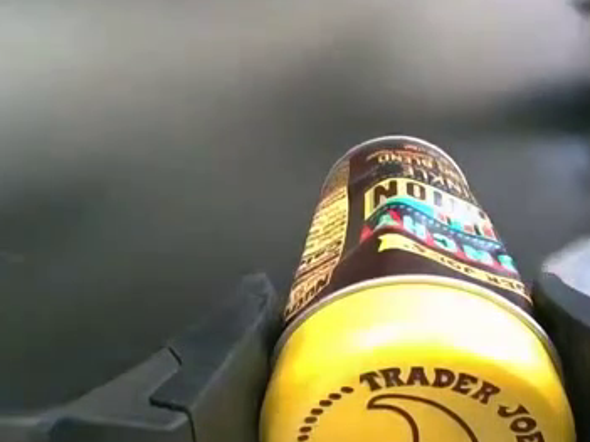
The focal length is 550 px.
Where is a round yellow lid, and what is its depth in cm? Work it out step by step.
Location: (416, 417)
Edges: (268, 394), (563, 394)
Span in the image = 563 − 268 = 295 px
Physical span ≈ 4.2 cm
Depth = focal length × physical span ÷ span in the image = 550 × 4.2 ÷ 295 = 7.8 cm
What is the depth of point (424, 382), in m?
0.074
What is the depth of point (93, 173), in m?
0.280
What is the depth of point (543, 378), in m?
0.076
